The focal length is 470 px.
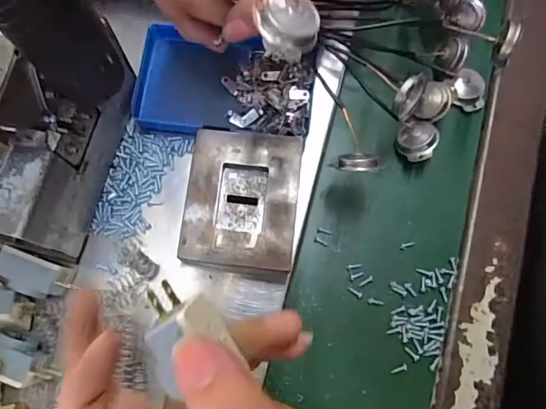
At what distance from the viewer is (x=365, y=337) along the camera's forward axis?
0.993ft

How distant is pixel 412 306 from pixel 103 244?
19.8 cm

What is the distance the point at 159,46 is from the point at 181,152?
0.07 metres

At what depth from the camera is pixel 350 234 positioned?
1.043 ft

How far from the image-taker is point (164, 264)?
0.937 feet

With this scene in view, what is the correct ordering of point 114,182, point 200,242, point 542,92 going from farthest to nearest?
point 542,92, point 114,182, point 200,242

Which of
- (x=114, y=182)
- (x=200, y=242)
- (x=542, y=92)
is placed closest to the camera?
(x=200, y=242)

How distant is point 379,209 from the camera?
326 mm

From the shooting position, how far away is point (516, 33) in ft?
0.89

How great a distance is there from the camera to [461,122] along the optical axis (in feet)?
1.12

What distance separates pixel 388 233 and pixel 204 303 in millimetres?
181

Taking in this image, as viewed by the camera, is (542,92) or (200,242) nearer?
(200,242)

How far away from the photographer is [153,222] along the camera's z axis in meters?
0.29

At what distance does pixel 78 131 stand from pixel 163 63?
92 millimetres

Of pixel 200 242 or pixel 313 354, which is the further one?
pixel 313 354

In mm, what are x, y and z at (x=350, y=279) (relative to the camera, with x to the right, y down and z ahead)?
(49, 48, 309)

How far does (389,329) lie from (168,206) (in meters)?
0.16

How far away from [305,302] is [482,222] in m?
0.13

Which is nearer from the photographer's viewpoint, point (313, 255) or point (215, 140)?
point (215, 140)

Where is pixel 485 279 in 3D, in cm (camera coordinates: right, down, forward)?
(13.4, 4.8, 31.2)

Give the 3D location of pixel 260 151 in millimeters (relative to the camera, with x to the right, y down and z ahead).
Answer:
(-7, -31, 280)

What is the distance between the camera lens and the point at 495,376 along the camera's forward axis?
11.72 inches

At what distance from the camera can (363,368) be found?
299 millimetres
